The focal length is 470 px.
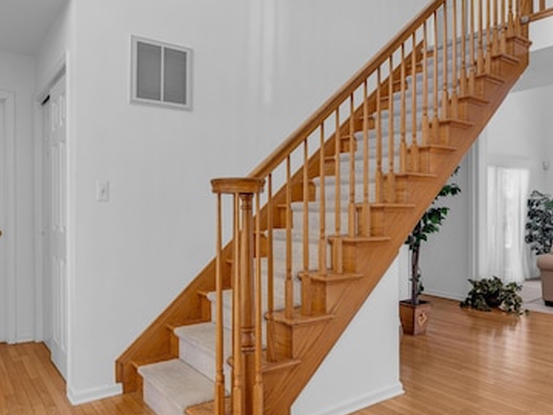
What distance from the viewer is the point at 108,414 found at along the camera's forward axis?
2.56 m

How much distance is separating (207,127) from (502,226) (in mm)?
5766

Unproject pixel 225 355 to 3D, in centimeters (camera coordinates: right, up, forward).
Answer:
(-27, -76, 244)

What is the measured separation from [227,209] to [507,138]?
618 centimetres

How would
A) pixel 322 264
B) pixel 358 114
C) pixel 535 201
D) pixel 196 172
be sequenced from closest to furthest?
pixel 322 264 < pixel 196 172 < pixel 358 114 < pixel 535 201

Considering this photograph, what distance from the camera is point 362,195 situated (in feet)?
9.67

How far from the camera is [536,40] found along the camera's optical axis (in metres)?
3.78

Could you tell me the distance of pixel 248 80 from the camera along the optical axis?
129 inches

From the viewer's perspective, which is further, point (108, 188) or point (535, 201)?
point (535, 201)

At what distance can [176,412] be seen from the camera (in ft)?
7.63

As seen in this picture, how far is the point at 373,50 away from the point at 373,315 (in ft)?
6.85

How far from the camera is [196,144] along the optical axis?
3.07 metres

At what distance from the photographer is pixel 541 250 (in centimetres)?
792

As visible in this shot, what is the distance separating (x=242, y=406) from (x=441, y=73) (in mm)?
3087

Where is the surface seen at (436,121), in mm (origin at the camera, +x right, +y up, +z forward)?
(998, 539, 3001)

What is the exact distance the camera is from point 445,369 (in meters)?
3.50

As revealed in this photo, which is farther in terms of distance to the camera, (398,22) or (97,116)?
(398,22)

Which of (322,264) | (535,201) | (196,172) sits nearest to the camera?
(322,264)

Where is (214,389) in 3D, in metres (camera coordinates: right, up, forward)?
(-0.29, -0.85, 2.22)

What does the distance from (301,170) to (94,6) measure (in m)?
1.63

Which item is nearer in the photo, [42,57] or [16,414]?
[16,414]

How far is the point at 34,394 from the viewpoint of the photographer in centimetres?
281

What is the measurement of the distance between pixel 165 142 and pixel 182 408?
1550 mm
